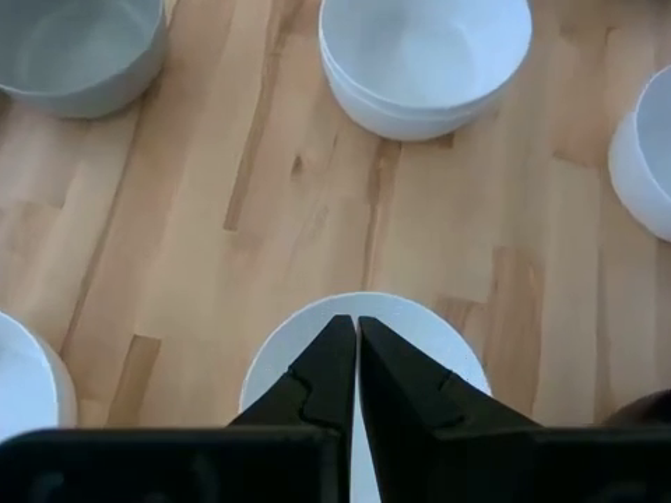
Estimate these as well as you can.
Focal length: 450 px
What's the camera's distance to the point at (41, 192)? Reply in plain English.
The point at (41, 192) sits about 36.0 cm away.
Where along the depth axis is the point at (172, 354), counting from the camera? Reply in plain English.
The depth is 33.3 cm.
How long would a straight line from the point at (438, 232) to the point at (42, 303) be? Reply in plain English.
About 31.7 cm.
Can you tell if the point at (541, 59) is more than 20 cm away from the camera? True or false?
True
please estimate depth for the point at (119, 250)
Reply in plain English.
35.2 cm, roughly.
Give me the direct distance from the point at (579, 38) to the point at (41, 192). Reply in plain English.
They're about 50.6 cm apart.
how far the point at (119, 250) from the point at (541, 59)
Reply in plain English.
About 41.4 cm.
